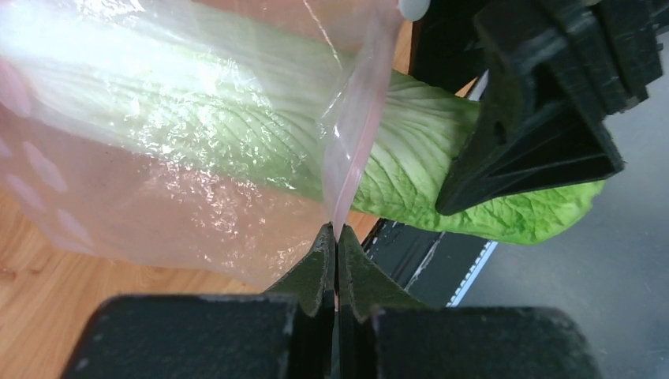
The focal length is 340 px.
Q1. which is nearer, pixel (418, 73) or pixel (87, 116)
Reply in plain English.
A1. For pixel (418, 73) versus pixel (87, 116), closer to the camera is pixel (87, 116).

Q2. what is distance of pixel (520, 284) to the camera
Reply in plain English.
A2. The camera sees pixel (520, 284) at a depth of 16.1 inches.

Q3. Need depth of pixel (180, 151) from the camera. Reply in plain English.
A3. The image puts pixel (180, 151) at a depth of 6.2 inches.

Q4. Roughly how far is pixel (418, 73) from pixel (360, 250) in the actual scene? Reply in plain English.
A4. Going straight from pixel (418, 73) to pixel (360, 250) covers 4.4 inches.

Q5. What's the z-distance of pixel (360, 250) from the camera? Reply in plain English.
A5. Relative to the camera, pixel (360, 250) sits at a depth of 4.5 inches.

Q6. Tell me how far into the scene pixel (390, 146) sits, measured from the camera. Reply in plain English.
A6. In camera coordinates, pixel (390, 146) has a depth of 6.2 inches.

